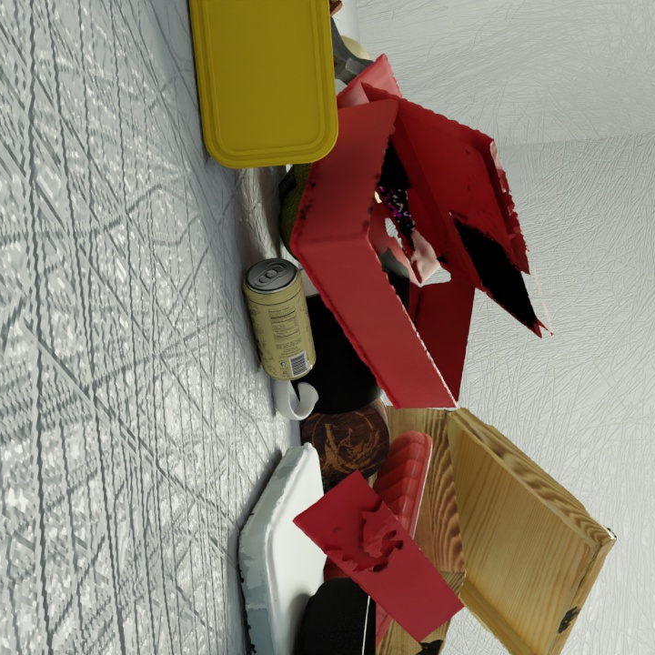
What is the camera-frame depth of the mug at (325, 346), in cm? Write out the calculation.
Opposite edges: (301, 272), (300, 421)
Real span parallel to the image plane ≈ 11.6 cm
Span in the image = √((301 - 300)² + (421 - 272)²) = 149 px
Focal length ≈ 830 px
Distance from the camera = focal length × real span / span in the image = 830 × 11.6 / 149 = 64.6 cm
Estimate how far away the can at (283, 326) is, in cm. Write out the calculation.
Opposite edges: (265, 259), (292, 380)
Real span parallel to the image plane ≈ 8.3 cm
Span in the image = √((292 - 265)² + (380 - 259)²) = 124 px
Distance from the camera = focal length × real span / span in the image = 830 × 8.3 / 124 = 55.6 cm
